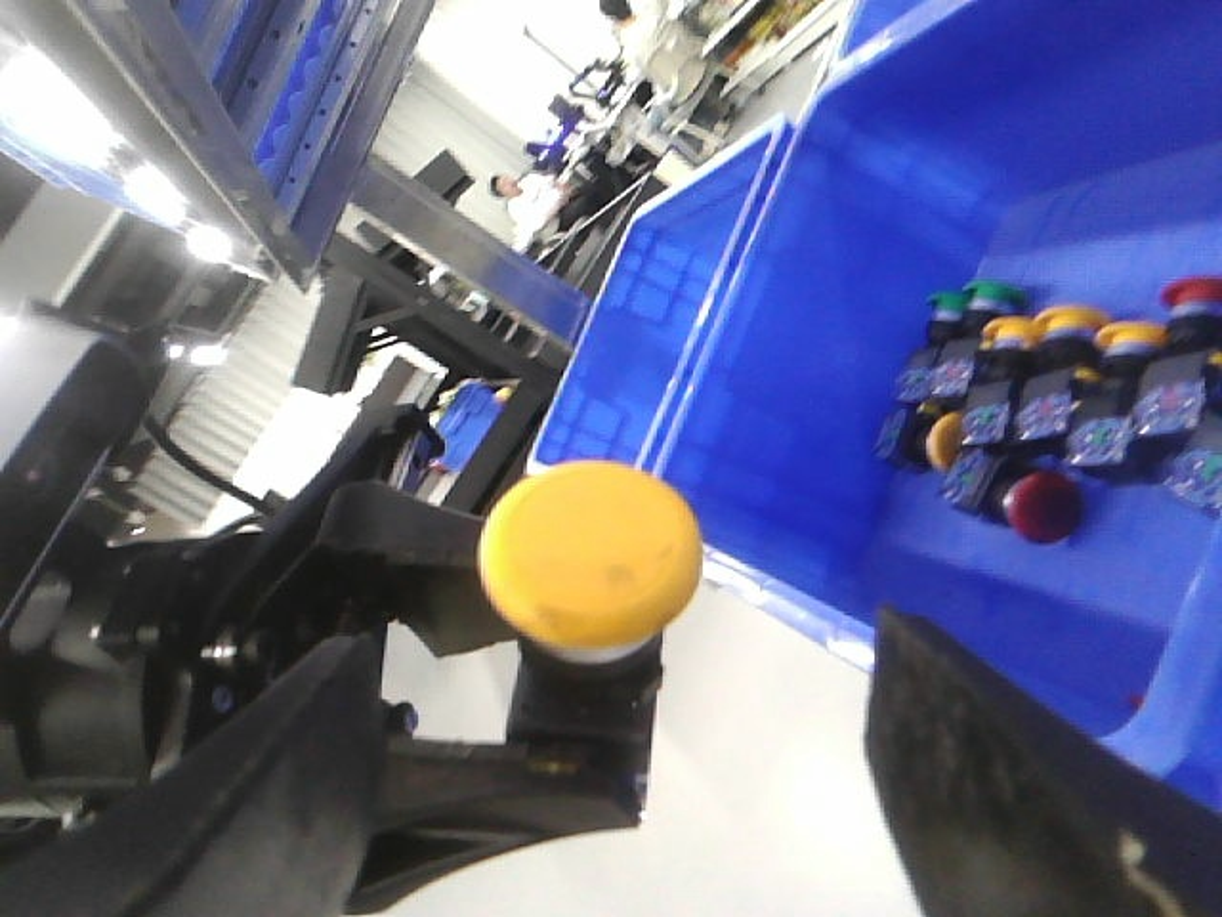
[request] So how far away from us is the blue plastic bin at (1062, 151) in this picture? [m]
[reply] 0.581
